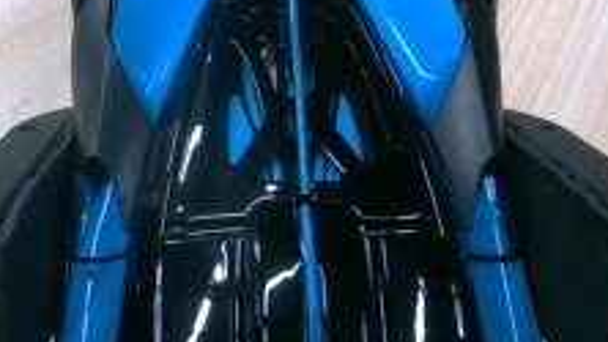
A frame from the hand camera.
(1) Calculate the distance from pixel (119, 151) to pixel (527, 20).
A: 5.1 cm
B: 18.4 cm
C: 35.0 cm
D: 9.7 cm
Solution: D: 9.7 cm
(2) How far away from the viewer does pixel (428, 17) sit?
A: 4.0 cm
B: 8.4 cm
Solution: B: 8.4 cm
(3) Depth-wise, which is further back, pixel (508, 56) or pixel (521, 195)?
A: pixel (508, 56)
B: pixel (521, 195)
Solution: A: pixel (508, 56)
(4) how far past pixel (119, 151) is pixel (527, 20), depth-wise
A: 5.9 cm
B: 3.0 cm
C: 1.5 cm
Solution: A: 5.9 cm
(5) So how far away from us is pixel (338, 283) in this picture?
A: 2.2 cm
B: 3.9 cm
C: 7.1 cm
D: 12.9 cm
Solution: C: 7.1 cm
